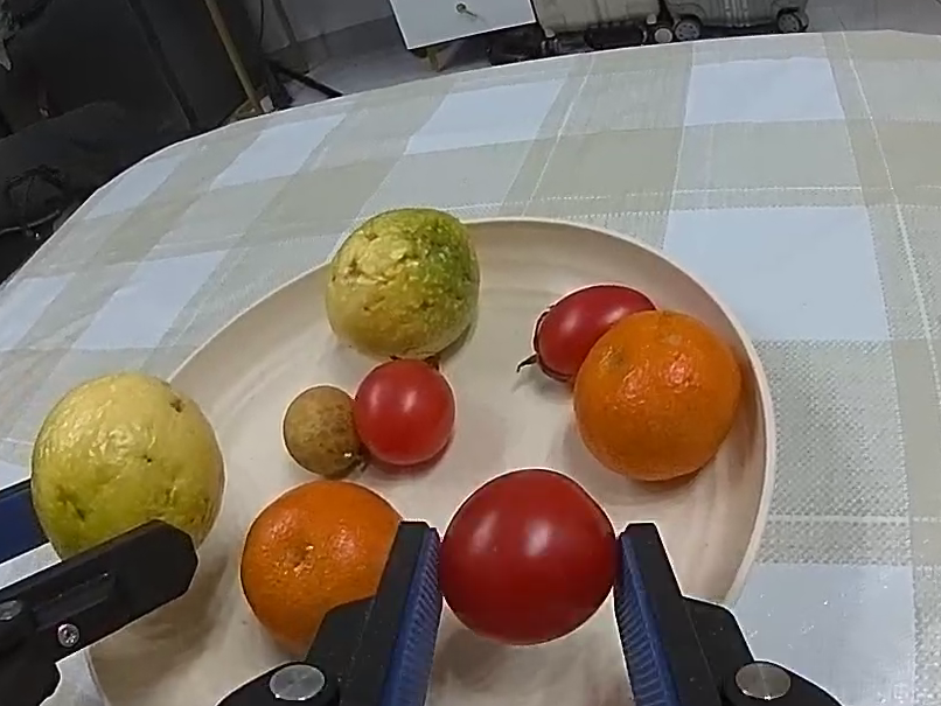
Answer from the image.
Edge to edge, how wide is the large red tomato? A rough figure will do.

0.03 metres

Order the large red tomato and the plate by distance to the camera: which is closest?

The large red tomato

